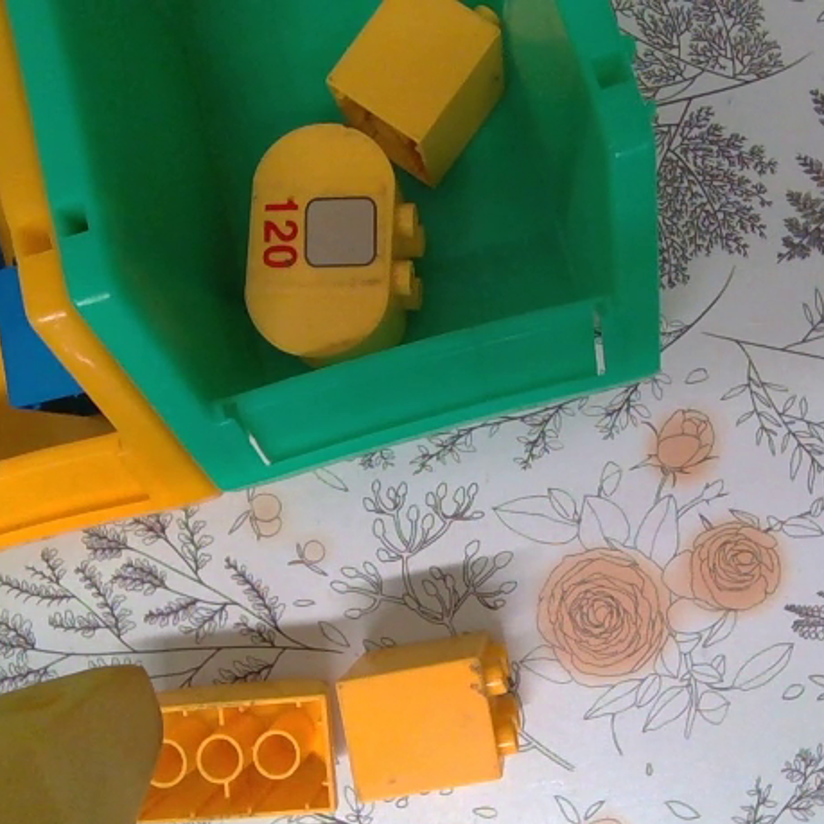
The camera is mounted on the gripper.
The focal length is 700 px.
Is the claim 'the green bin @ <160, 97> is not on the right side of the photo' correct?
yes
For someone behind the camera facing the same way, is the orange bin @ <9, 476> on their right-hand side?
no
